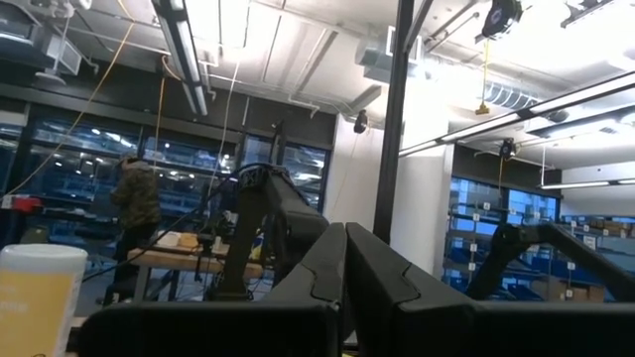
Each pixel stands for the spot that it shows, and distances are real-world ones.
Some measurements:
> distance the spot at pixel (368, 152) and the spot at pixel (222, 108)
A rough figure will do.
Roughly 2.0 metres.
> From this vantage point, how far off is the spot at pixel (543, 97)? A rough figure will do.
Roughly 3.1 metres.
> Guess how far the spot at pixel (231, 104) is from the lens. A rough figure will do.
Roughly 4.3 metres.
